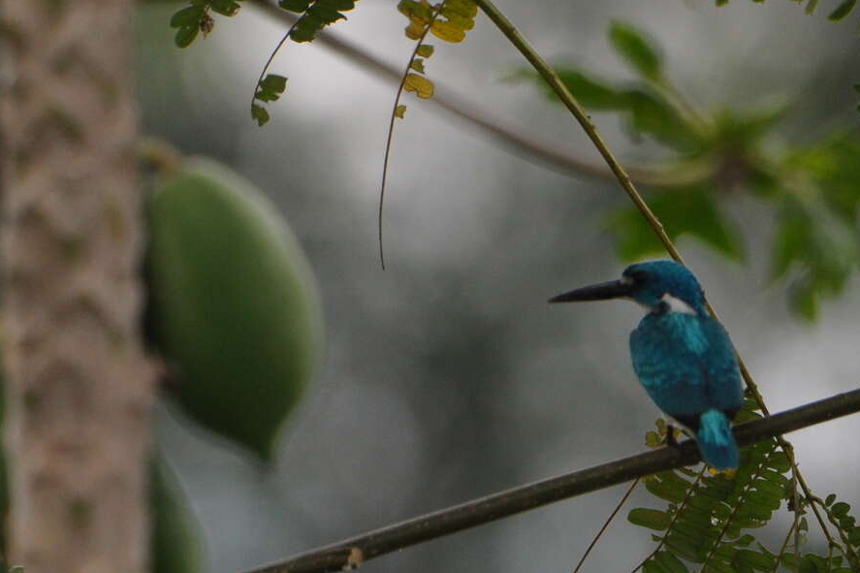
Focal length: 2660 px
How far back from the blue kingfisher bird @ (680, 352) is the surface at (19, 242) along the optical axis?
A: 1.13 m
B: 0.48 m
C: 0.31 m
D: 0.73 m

D: 0.73 m

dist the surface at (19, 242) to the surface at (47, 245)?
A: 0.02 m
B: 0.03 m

B: 0.03 m

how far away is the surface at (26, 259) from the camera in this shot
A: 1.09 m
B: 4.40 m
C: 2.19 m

C: 2.19 m

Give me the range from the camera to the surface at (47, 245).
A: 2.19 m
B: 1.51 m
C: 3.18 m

A: 2.19 m

